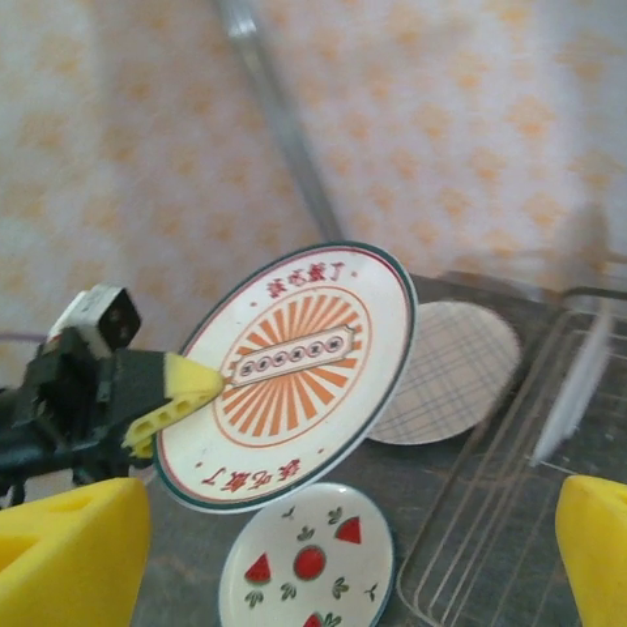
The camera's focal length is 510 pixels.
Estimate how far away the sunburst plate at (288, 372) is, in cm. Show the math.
Real size ≈ 17.5 cm
Opposite edges: (171, 490), (399, 262)
Size in pixels = √((399 - 171)² + (490 - 262)²) = 322 px
Depth = focal length × real size / size in pixels = 510 × 17.5 / 322 = 27.7 cm
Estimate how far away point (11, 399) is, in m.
0.30
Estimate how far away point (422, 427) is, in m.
0.63
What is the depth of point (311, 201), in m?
0.94
